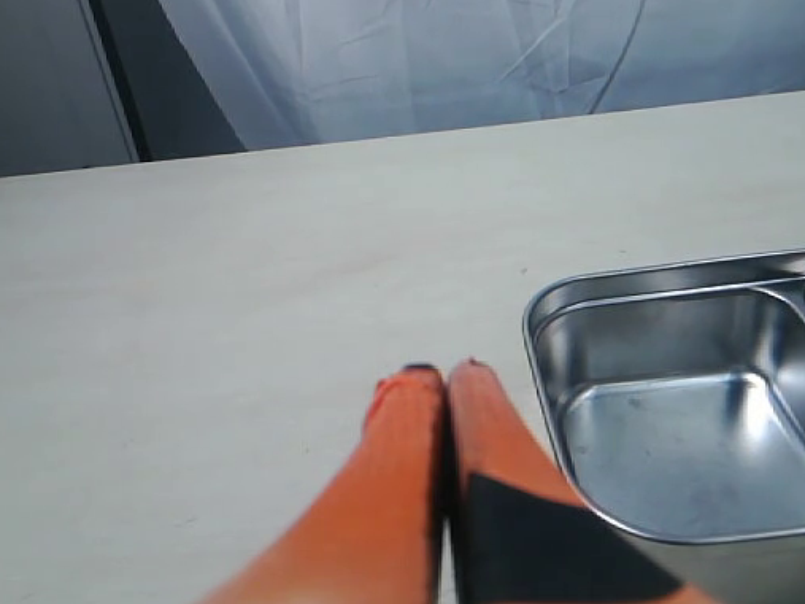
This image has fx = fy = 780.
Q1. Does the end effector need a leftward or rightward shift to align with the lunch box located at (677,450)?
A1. Right.

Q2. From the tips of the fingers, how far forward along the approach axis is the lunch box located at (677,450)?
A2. Approx. 7.7 in.

